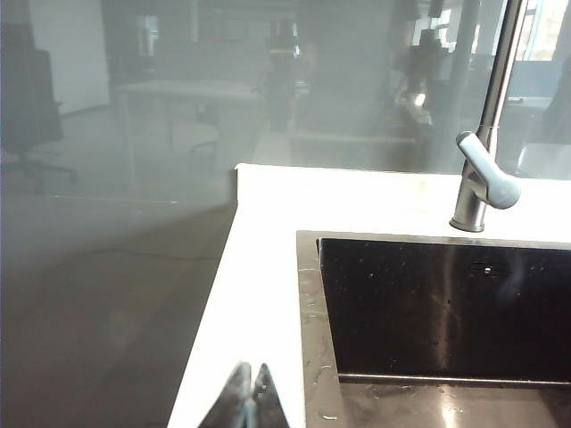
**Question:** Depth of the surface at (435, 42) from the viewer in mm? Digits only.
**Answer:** 562

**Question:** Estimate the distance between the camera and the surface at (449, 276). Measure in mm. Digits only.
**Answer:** 521

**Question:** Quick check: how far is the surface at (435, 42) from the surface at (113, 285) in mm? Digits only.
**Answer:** 630

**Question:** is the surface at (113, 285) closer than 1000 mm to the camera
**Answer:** yes

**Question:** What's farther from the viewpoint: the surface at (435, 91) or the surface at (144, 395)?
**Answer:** surface at (144, 395)

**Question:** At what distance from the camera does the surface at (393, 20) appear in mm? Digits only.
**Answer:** 551

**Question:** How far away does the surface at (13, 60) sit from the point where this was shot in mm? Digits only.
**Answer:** 559

